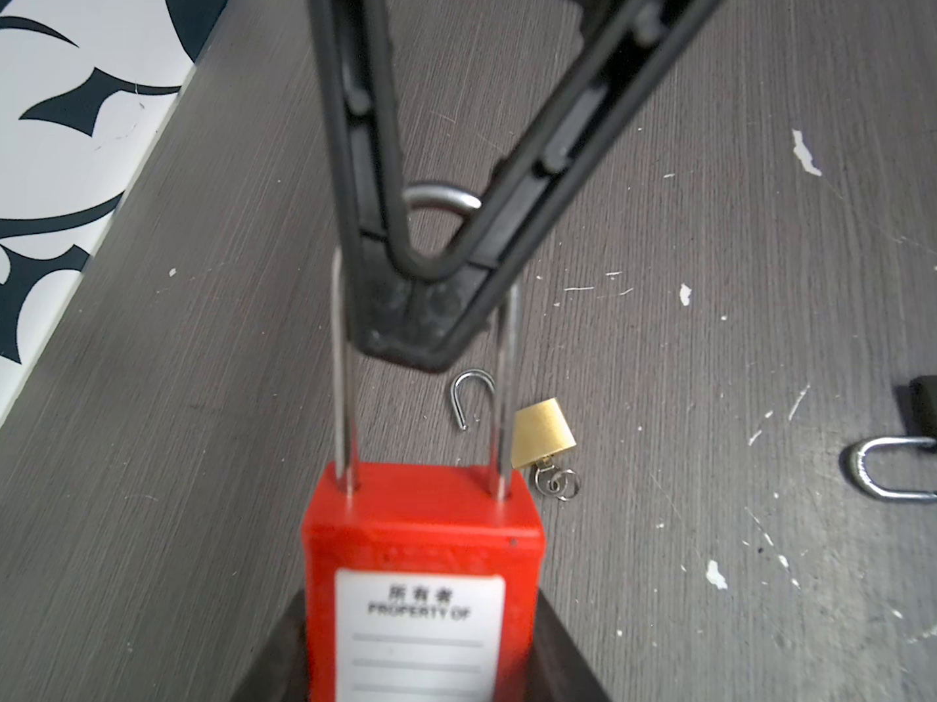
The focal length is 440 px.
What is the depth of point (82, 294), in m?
0.408
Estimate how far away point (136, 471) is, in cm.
31.6
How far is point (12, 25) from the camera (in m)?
0.386
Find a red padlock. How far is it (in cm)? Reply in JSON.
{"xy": [424, 539], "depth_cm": 7.0}
